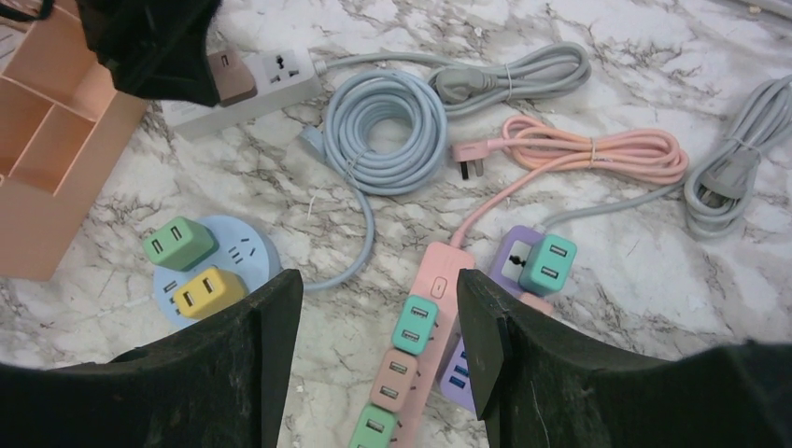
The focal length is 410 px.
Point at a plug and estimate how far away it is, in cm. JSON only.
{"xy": [182, 243], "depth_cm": 32.0}
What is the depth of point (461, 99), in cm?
38.7
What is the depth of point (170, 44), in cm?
26.3
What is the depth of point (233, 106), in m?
0.402
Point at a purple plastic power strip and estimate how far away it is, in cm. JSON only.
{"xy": [523, 237], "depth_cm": 34.8}
